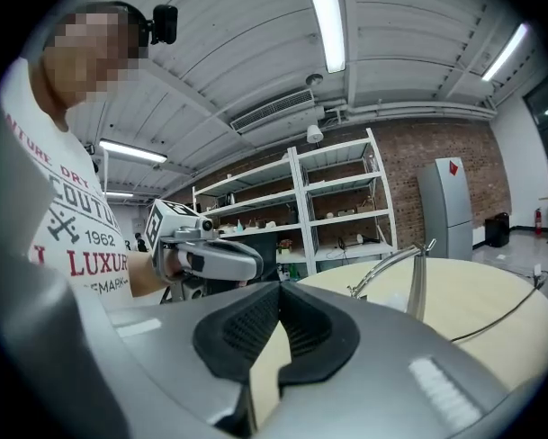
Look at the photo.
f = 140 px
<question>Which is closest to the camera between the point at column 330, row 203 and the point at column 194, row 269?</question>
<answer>the point at column 194, row 269</answer>
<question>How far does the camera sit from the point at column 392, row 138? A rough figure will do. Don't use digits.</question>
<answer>one hundred fifty-one centimetres</answer>
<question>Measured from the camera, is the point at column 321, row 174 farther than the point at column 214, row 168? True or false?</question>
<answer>false</answer>
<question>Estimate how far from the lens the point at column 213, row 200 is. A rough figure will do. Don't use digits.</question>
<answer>two hundred ninety-three centimetres</answer>
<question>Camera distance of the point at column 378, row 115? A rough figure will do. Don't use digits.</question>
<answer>one hundred forty centimetres</answer>
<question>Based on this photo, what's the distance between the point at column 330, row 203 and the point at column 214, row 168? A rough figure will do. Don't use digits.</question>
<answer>two hundred fifty-six centimetres</answer>
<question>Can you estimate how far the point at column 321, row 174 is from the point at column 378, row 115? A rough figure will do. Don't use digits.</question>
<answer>one hundred thirty-three centimetres</answer>
